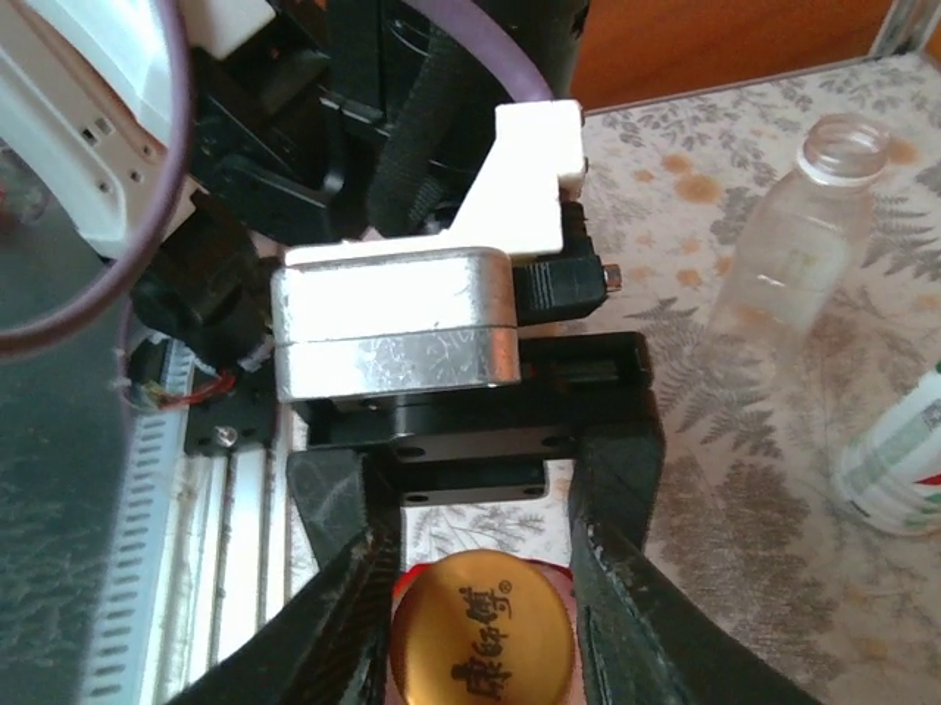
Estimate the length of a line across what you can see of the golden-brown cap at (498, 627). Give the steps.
Actual size ≈ 2.7 cm
Edges: (393, 627), (571, 627)
Apparent size = 571 - 393 = 178 px
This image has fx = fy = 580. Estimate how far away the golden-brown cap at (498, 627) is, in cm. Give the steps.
Distance from the camera = focal length * actual size / apparent size = 580 * 2.7 / 178 = 8.8 cm
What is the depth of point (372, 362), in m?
0.092
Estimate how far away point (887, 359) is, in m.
0.425
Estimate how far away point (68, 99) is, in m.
0.284
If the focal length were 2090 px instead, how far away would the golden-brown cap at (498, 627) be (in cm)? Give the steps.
Distance from the camera = focal length * actual size / apparent size = 2090 * 2.7 / 178 = 31.7 cm
